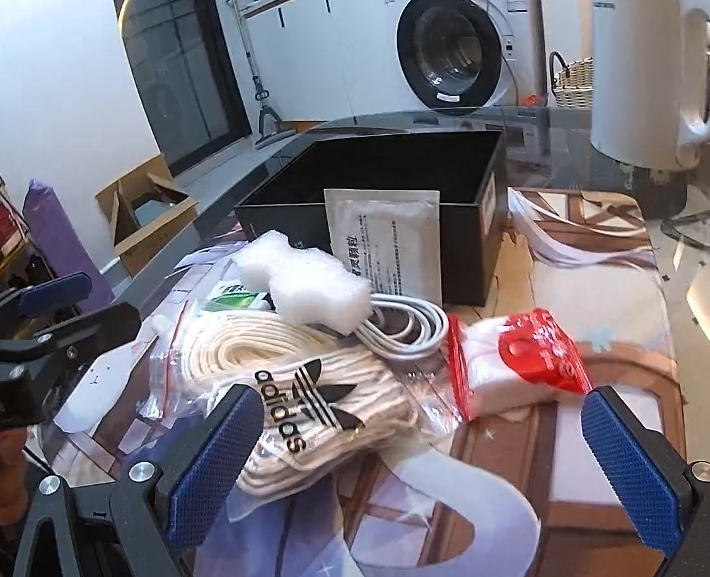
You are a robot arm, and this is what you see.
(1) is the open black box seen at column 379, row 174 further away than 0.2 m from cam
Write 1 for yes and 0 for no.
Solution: 1
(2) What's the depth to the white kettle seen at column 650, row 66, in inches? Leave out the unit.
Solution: 9.8
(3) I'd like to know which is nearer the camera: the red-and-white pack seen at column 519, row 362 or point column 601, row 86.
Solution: red-and-white pack seen at column 519, row 362
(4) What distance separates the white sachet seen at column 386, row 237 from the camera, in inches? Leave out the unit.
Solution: 8.4
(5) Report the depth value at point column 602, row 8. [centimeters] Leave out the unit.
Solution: 25.5
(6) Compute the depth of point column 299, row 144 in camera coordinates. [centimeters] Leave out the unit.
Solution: 65.1
